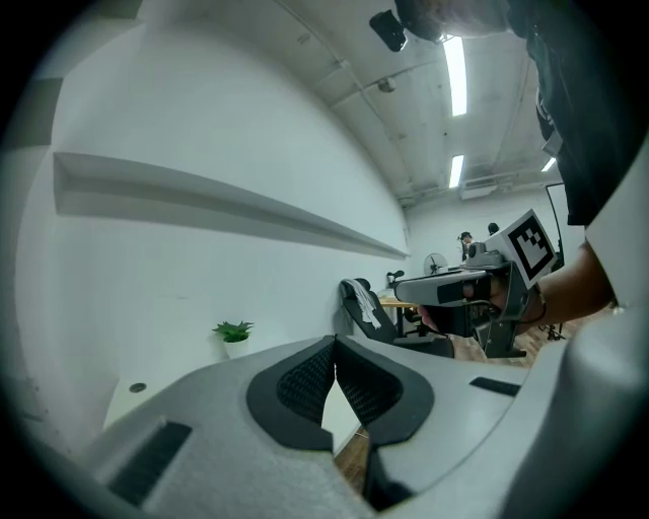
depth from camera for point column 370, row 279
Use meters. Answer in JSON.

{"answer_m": 1.878}

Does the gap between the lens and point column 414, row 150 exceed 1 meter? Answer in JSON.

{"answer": true}

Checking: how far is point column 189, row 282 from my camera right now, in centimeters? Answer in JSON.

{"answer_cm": 49.7}

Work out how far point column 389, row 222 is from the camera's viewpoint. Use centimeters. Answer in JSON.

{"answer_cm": 265.5}

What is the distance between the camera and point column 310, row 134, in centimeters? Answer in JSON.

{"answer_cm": 110.9}

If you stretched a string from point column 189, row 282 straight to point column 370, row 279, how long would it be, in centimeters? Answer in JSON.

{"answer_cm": 177.1}

